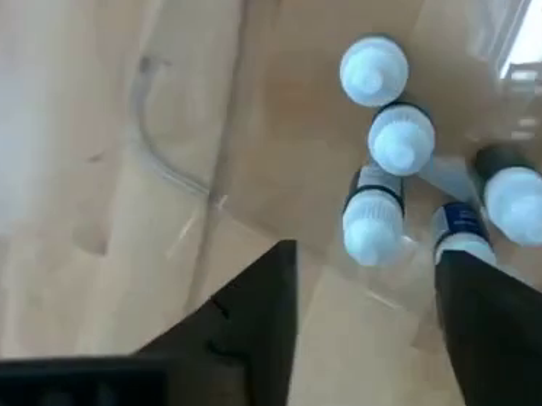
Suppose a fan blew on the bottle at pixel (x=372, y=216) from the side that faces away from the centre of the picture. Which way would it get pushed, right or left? left
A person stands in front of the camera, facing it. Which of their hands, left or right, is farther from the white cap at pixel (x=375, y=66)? right
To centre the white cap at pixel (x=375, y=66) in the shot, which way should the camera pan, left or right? right
